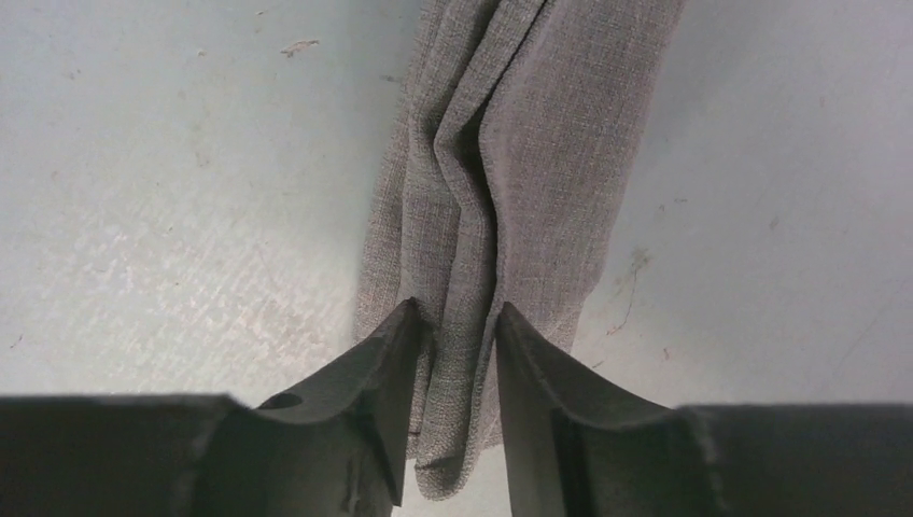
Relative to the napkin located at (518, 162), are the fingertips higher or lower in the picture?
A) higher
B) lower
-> B) lower
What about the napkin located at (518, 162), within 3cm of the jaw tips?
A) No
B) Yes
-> A) No
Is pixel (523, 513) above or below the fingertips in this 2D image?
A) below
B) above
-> A) below
